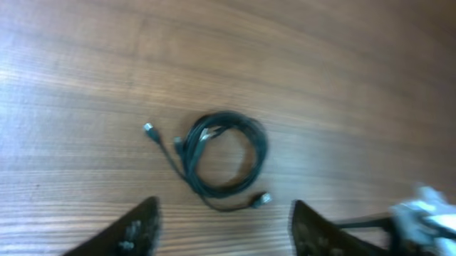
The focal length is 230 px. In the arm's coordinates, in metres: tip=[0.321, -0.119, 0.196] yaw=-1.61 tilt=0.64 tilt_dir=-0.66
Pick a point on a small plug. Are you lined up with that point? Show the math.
Small plug: pixel (263, 198)
Where the gripper would land if lowered vertically: (160, 162)
Error right in the picture ≈ 0.149 m
Error up in the picture ≈ -0.056 m
Picture right, in the arm's axes = (cos(yaw), sin(yaw)) = (cos(-1.61), sin(-1.61)) = (-0.039, -0.999)
Picture up, in the arm's axes = (-sin(yaw), cos(yaw)) = (0.999, -0.039)
Move = error right × picture right + error up × picture up = 0.149 × (-0.039, -0.999) + (-0.056) × (0.999, -0.039) = (-0.062, -0.147) m
New position = tip + move = (0.321, -0.119) + (-0.062, -0.147) = (0.259, -0.266) m
Length of the move = √((-0.062)² + (-0.147)²) = 0.160 m
Lined up (within 0.02 m)? 0.160 ≥ 0.02, so no
